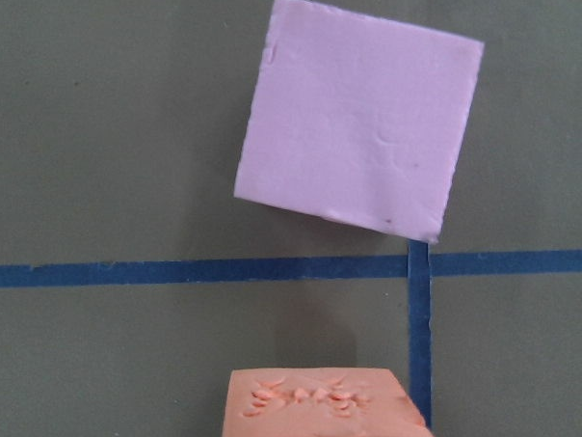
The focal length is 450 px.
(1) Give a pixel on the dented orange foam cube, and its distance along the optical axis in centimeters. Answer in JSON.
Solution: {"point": [323, 412], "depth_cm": 13.1}
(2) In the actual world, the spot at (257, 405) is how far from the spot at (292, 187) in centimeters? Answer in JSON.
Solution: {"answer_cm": 6.7}
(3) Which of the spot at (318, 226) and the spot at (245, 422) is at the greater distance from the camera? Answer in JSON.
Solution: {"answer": "spot at (318, 226)"}
